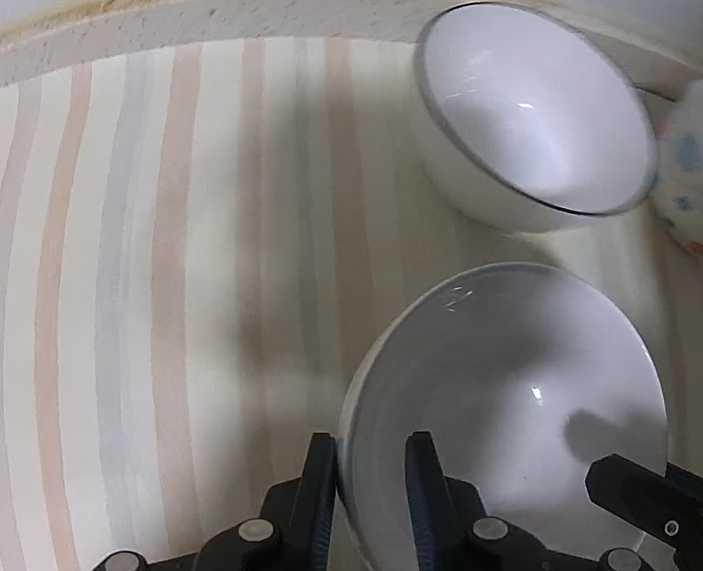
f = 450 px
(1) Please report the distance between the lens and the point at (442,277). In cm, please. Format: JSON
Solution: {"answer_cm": 19.9}
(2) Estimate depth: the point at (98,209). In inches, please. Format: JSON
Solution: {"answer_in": 7.5}
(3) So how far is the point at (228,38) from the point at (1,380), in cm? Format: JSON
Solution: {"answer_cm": 21.7}
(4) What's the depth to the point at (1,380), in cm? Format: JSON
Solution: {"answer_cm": 16.7}
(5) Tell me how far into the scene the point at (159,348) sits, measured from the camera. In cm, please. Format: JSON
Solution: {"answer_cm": 17.9}
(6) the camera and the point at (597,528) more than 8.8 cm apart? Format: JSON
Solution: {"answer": true}
